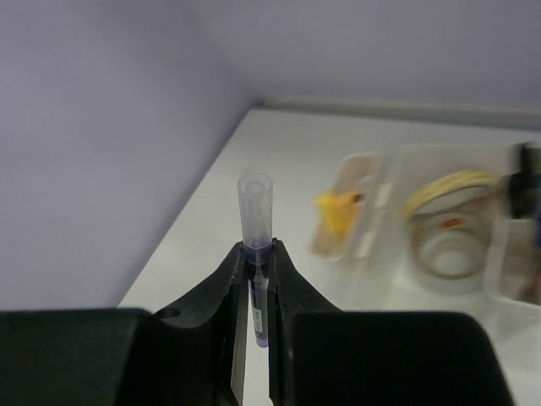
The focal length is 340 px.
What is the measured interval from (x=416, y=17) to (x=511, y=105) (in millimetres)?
177

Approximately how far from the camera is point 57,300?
2.154ft

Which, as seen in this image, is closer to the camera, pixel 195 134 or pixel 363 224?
pixel 363 224

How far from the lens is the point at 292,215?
0.568 meters

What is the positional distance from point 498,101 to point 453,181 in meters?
0.188

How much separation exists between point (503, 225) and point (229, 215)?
0.484m

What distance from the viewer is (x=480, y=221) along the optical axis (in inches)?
14.37

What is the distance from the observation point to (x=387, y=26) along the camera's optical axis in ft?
1.464

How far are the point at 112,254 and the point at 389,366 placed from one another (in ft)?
2.510

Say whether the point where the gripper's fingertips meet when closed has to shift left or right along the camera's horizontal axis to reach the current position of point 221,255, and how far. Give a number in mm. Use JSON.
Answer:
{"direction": "left", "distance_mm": 87}

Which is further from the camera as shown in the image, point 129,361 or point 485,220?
point 485,220

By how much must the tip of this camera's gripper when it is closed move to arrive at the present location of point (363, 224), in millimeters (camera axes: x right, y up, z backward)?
(98, 0, -191)

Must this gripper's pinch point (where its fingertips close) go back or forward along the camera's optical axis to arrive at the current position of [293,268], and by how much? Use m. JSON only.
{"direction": "back", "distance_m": 0.040}

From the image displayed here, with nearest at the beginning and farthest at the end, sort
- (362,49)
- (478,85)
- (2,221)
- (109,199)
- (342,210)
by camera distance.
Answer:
(342,210)
(478,85)
(362,49)
(2,221)
(109,199)

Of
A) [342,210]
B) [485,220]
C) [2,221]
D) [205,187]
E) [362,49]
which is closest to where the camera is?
[342,210]

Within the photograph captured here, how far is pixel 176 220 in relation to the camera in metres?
0.758

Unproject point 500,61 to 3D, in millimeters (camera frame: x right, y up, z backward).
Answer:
(278, 175, -401)

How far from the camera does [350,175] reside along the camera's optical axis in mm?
383

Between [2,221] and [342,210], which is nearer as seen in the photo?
[342,210]

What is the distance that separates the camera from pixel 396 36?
0.452 metres

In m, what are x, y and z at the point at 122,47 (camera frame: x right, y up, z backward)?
(-0.280, 0.294, -0.618)

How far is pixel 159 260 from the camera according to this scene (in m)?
0.715

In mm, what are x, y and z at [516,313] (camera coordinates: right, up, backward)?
(172, -76, -232)

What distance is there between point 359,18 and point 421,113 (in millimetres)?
182

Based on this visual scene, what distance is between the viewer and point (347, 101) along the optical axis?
0.640 meters

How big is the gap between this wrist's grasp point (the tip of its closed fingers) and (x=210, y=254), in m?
0.504

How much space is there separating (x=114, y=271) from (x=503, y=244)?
0.706 metres
